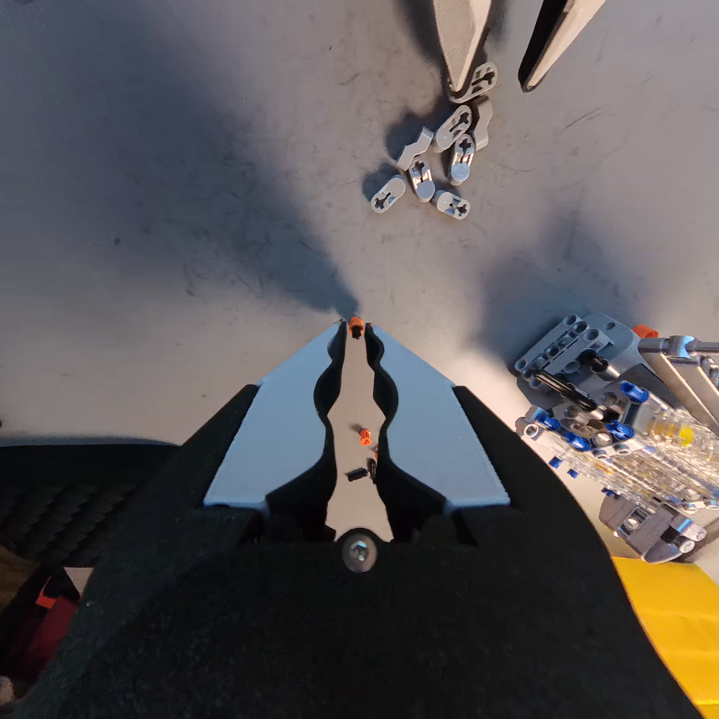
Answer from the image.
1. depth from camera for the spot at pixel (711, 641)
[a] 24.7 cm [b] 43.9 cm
[a] 24.7 cm
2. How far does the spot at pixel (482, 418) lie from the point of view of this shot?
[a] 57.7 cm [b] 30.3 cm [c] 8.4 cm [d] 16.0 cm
[c] 8.4 cm
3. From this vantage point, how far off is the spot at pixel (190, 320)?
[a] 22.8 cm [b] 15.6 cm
[b] 15.6 cm
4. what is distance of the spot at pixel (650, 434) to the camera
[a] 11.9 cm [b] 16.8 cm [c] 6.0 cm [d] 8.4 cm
[a] 11.9 cm
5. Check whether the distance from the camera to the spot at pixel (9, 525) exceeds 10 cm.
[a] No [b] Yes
[b] Yes
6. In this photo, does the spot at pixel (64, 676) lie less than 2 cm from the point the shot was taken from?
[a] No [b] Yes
[a] No
